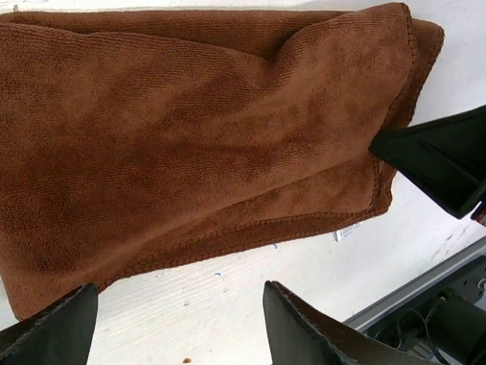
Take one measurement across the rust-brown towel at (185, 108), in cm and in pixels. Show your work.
Actual span ≈ 14.3 cm
Edge pixels: (184, 10), (187, 261)
Span in the image = √((187 − 184)² + (261 − 10)²) = 251 px
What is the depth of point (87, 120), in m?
0.176
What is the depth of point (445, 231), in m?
0.401
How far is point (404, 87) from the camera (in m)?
0.256
